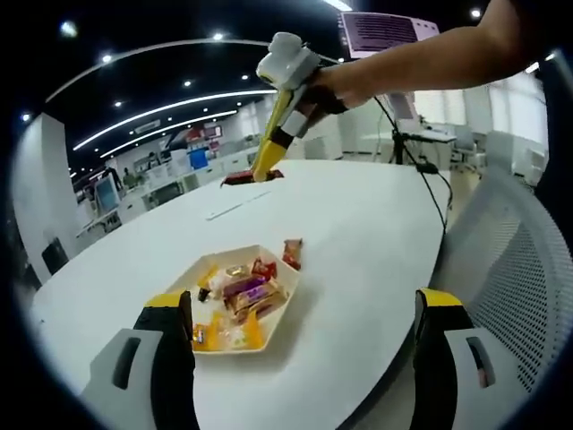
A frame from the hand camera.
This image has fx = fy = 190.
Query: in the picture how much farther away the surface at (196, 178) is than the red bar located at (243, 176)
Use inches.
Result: 75.5
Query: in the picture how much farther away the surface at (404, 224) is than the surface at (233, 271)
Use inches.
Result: 2.5
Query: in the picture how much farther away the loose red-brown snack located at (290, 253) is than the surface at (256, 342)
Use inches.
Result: 5.9
